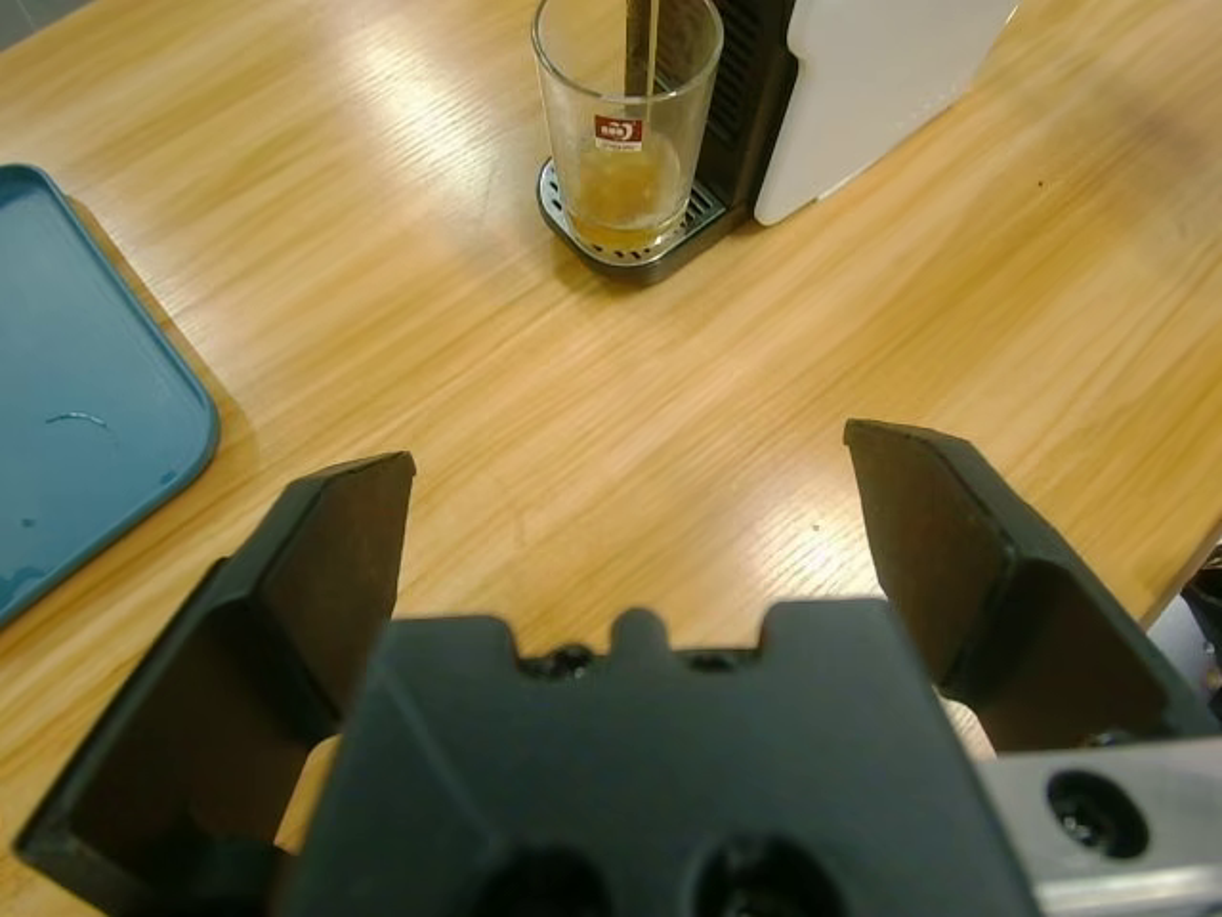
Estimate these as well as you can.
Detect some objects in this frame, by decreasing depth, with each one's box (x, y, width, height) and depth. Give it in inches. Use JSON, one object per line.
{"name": "clear drinking glass", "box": [533, 0, 191, 250], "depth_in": 11.1}
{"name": "blue plastic tray", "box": [0, 166, 218, 459], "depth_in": 10.6}
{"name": "black and white coffee machine", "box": [537, 0, 481, 285], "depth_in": 9.3}

